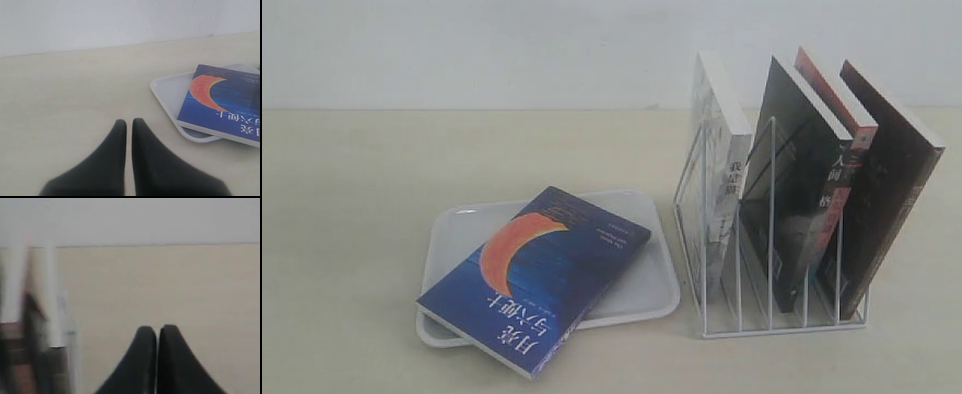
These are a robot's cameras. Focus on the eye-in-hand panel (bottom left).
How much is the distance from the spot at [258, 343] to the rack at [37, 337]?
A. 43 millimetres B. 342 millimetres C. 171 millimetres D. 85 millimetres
B
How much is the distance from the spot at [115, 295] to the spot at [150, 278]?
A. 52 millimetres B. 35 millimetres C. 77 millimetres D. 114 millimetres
C
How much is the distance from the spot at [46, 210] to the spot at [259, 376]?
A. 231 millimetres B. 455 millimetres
B
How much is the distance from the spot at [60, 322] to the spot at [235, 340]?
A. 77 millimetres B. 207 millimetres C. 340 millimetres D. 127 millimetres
C
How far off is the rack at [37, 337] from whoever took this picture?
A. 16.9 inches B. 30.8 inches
A
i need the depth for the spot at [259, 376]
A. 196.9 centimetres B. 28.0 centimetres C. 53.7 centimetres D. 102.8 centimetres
C
